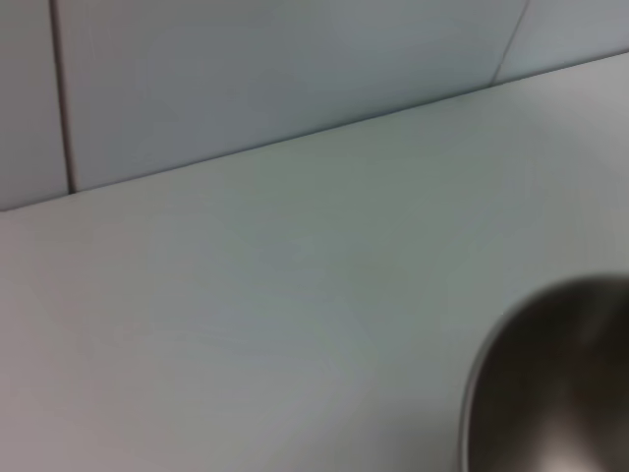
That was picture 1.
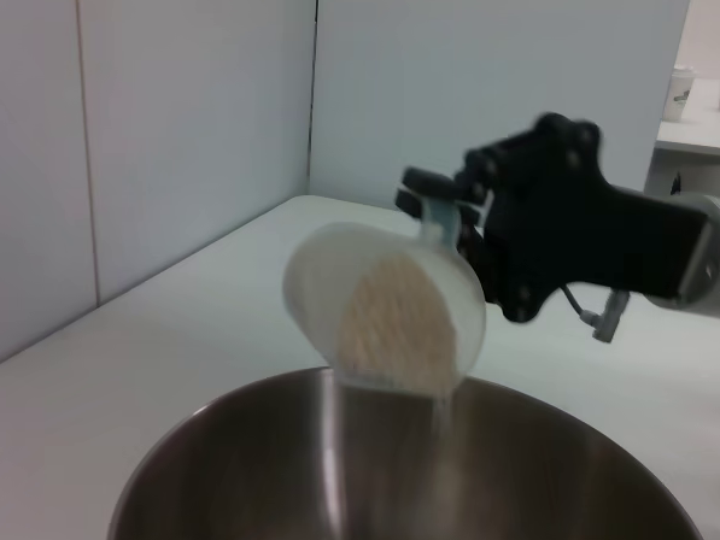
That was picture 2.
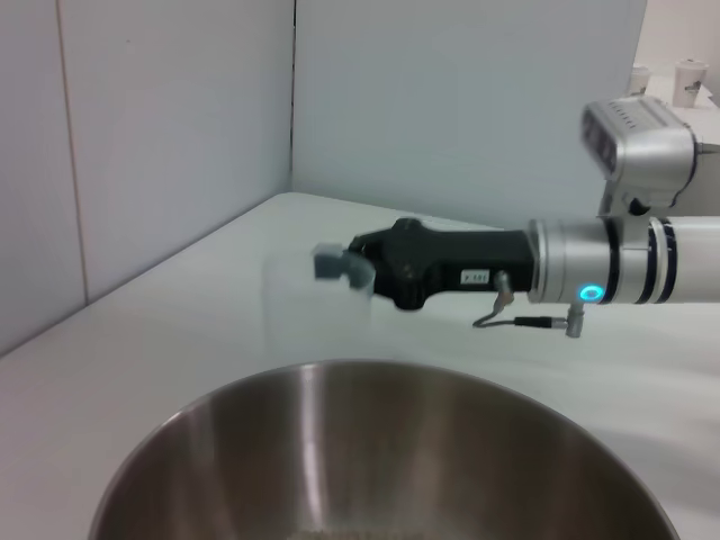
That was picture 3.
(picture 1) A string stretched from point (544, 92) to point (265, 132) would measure 30.7 cm.
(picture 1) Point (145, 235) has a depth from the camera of 35.0 cm.
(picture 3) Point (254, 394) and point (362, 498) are 8.4 cm apart.
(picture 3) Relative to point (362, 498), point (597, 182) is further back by 42.0 cm.
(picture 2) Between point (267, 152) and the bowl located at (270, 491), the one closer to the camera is the bowl located at (270, 491).
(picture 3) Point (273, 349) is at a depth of 54.2 cm.
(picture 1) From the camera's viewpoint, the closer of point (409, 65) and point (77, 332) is point (77, 332).
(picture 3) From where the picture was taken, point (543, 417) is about 33.3 cm away.
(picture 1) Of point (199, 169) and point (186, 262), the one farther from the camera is point (199, 169).
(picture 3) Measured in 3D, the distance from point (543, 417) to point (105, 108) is 42.6 cm.
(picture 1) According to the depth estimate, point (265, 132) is 42.9 cm from the camera.
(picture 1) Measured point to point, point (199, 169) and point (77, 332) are 14.6 cm apart.
